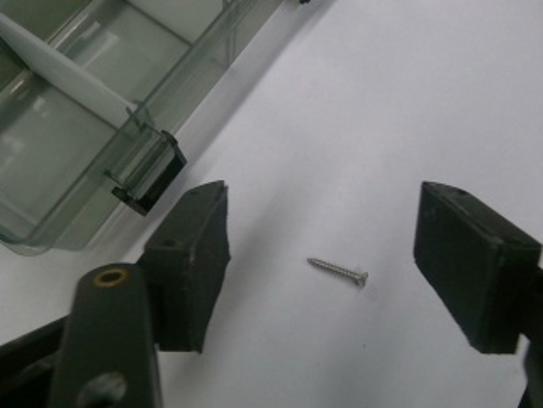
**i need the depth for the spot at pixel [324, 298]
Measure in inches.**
About 5.9 in.

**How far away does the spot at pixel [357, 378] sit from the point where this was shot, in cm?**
About 14.4 cm.

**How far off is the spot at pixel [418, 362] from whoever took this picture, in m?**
About 0.148 m.

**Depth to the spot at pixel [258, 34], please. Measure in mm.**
About 169 mm.

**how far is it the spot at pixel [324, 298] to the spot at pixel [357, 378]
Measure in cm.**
About 3.3 cm.

